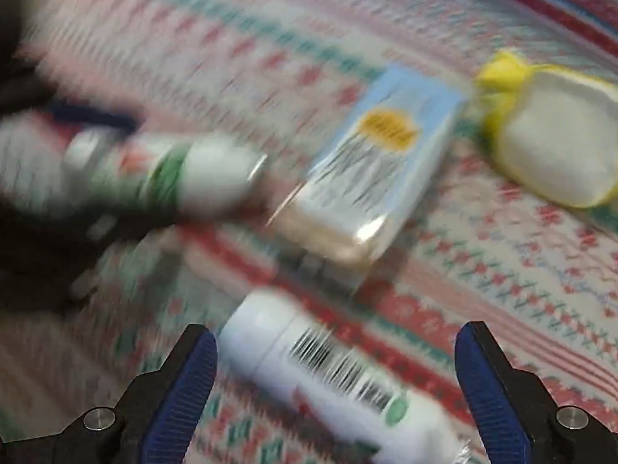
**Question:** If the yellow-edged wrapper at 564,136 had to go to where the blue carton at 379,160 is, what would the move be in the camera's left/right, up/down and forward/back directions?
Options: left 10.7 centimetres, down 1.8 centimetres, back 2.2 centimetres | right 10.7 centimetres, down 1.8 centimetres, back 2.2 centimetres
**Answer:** left 10.7 centimetres, down 1.8 centimetres, back 2.2 centimetres

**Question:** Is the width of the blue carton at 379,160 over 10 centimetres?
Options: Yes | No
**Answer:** No

